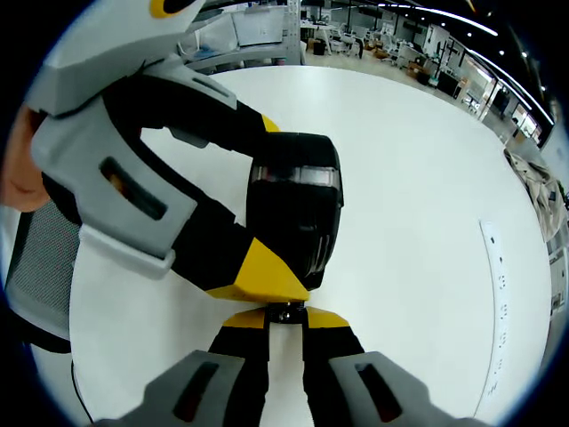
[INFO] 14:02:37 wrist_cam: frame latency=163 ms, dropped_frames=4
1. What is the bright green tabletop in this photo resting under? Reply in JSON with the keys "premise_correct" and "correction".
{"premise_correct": false, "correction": "The tabletop is white, not bright green."}
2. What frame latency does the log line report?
163 ms
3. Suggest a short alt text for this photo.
Grippers holding a black object over a white table
4. Depth of point (371,229) from the viewer in cm?
About 15.5 cm.
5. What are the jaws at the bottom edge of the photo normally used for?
Gripping and picking up objects
6. Find the distance between the point at (299,208) and the camera. In cm, please.
About 7.5 cm.
